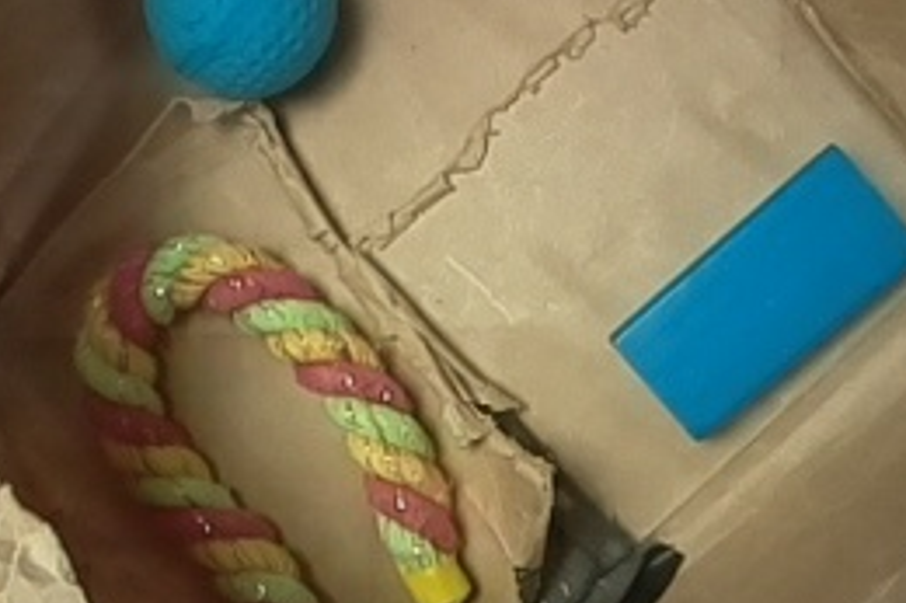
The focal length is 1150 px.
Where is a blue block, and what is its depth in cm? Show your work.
Pixel: (771, 291)
Edge pixels: (655, 396), (884, 198)
Span in pixels = sqrt((884 - 655)^2 + (396 - 198)^2) = 303 px
Physical span ≈ 6.3 cm
Depth = focal length * physical span / span in pixels = 1150 * 6.3 / 303 = 23.9 cm
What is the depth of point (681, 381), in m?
0.247
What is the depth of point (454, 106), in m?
0.267
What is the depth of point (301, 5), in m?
0.246
